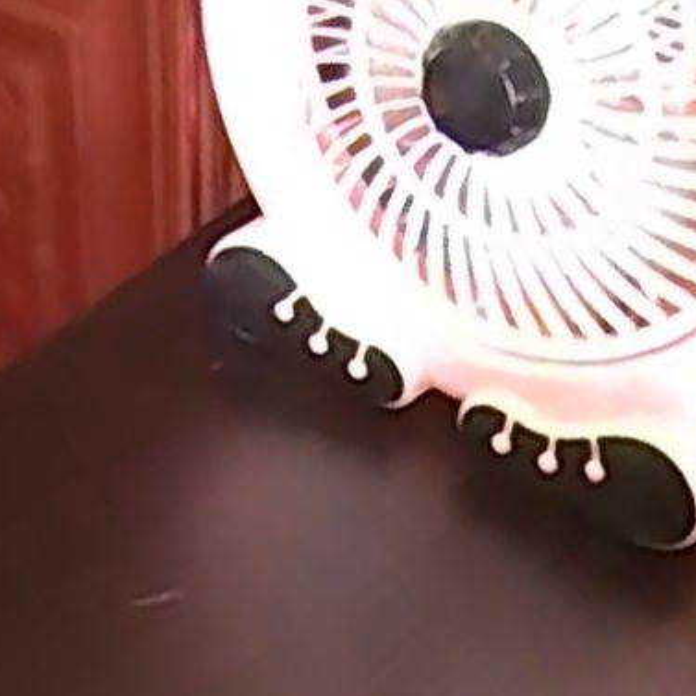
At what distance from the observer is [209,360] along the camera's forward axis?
0.519 metres

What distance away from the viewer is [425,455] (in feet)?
1.601

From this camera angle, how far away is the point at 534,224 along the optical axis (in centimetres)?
42.5

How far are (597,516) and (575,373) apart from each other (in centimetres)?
4.7

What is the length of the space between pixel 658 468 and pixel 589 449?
2.3 cm

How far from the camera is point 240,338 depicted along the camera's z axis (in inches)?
20.38

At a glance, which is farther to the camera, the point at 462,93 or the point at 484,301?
the point at 484,301

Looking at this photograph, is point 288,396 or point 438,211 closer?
point 438,211

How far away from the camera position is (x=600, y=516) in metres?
0.449

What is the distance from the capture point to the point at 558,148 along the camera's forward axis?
41.4 centimetres

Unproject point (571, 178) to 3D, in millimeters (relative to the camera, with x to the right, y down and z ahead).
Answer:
(68, -51, 419)

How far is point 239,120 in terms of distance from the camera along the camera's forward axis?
0.498 meters

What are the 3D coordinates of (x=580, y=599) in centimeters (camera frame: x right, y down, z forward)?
(7.7, 8.2, 46.4)

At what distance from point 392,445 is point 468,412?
41 mm

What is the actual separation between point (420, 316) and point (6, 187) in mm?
748

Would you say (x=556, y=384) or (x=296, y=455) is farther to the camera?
(x=296, y=455)

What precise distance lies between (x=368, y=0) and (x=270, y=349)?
0.476ft

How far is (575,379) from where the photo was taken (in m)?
0.439

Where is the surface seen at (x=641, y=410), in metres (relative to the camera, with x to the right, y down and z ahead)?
(0.090, 0.020, 0.428)

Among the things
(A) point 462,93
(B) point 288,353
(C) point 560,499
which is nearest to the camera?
(A) point 462,93

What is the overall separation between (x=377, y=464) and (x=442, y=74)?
0.154 m

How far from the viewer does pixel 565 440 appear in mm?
445

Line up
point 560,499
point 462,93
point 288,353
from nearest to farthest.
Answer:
point 462,93
point 560,499
point 288,353
